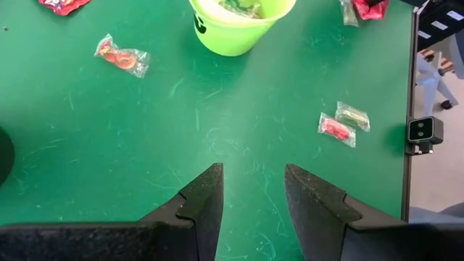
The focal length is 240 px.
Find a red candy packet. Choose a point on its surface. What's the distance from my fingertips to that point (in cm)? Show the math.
Where the fingertips would meet: pixel (255, 173), depth ≈ 11.0 cm
Red candy packet: pixel (370, 13), depth ≈ 48.9 cm
Forward = object depth - fingertip depth = 48.9 - 11.0 = 37.9 cm
Right of the fingertips ≈ 27.7 cm
Down from the fingertips ≈ -27.1 cm
Straight-line distance = √(forward² + right² + down²) = √(37.9² + 27.7² + (-27.1)²) = 54.2 cm
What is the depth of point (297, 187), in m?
0.089
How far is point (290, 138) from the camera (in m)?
0.393
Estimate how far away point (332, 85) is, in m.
0.439
